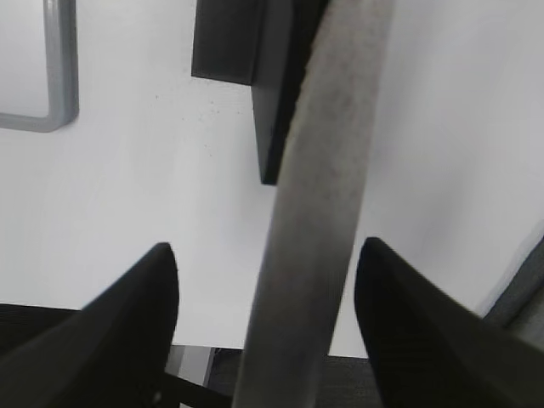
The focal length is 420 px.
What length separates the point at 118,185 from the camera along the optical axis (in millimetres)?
231

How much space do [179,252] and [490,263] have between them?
0.200 meters

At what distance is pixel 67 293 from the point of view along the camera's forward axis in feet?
0.858

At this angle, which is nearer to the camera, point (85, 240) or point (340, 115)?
point (340, 115)

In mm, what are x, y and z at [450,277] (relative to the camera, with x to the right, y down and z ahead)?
(117, 59, 278)

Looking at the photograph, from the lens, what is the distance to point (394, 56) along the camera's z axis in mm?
209

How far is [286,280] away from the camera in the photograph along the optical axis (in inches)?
3.42

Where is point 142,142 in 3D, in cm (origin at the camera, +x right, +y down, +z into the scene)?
(-6.9, -2.4, 22.0)

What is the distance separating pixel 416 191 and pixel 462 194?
2.9cm

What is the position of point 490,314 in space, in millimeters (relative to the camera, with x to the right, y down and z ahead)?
(150, 87, 291)

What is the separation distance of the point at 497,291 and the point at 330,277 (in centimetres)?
24.9

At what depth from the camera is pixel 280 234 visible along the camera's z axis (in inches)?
3.41

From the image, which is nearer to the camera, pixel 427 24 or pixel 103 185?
pixel 427 24

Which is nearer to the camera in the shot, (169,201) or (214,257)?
(169,201)

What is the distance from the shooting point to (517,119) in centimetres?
22.9

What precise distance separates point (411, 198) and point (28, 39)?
213 millimetres

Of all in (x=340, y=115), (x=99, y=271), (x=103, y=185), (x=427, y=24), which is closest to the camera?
(x=340, y=115)

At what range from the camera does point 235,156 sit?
0.228 meters

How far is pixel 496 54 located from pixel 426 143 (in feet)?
0.179

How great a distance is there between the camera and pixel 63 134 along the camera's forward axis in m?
0.216

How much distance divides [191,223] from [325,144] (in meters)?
0.178

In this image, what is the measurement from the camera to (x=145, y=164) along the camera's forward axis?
0.226 metres

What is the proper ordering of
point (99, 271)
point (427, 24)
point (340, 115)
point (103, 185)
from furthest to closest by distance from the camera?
point (99, 271) > point (103, 185) > point (427, 24) > point (340, 115)
